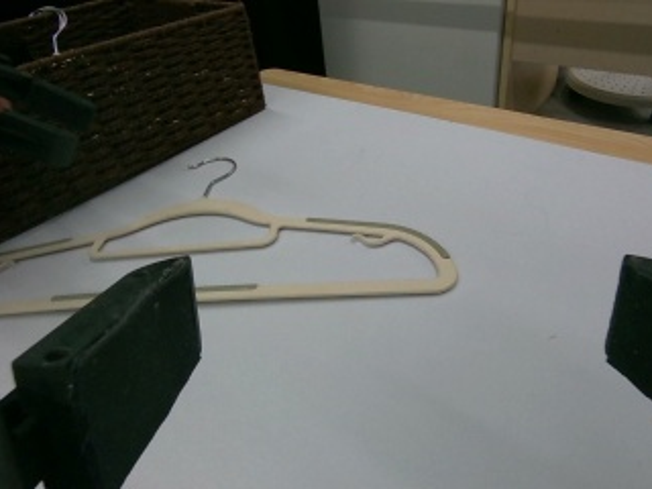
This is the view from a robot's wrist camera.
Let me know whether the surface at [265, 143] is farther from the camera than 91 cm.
no
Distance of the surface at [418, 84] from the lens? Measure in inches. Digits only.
62.2
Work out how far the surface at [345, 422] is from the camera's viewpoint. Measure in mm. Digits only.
224
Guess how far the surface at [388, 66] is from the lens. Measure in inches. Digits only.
63.1
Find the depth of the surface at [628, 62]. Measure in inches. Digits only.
46.3
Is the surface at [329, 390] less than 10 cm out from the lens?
no
